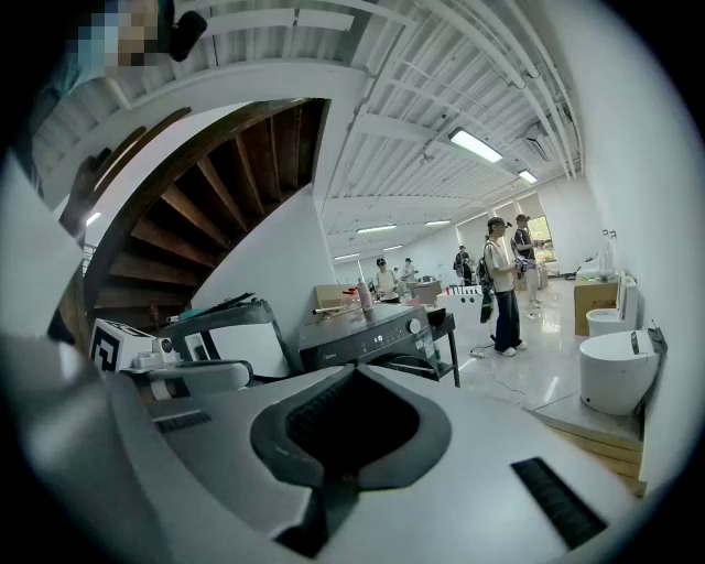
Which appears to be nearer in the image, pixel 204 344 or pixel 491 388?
pixel 204 344

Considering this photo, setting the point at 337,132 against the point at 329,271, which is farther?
the point at 329,271

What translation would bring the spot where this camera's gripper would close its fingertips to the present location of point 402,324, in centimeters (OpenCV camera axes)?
(21.4, 11.7, 59.2)

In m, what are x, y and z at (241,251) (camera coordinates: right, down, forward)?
(-1.324, -0.393, 1.719)

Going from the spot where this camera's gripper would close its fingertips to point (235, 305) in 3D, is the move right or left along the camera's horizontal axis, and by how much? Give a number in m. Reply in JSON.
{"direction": "left", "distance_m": 0.590}

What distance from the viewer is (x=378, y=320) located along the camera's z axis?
0.754 metres

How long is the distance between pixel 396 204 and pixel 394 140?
1.933 m

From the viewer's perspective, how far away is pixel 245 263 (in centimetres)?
172.8

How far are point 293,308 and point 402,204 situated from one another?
3328 mm

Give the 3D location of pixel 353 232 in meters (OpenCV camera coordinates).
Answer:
(-0.053, -1.531, 4.755)

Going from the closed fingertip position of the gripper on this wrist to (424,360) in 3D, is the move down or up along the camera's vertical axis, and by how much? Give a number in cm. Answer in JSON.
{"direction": "down", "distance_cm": 28.1}

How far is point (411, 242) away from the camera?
5810 mm

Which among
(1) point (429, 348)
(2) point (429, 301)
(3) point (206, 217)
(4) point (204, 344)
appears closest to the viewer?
(4) point (204, 344)

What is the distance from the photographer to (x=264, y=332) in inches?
29.37

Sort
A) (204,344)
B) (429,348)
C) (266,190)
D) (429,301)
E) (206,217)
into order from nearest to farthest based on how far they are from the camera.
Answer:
(204,344) → (429,348) → (206,217) → (266,190) → (429,301)

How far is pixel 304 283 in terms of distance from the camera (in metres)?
2.012

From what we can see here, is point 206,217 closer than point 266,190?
Yes

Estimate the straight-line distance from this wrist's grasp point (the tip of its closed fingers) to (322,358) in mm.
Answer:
552

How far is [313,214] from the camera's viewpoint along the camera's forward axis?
2.135m

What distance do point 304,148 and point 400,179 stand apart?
187.2cm

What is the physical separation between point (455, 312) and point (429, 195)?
9.079 feet

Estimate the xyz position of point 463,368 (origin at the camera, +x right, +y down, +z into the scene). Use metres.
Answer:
(1.334, 1.026, 1.721)

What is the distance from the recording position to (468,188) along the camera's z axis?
3.385m

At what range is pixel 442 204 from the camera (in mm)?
3919

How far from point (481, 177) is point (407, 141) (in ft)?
8.214

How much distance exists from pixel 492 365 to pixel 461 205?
449.1 cm

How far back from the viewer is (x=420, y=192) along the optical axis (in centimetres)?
331.7
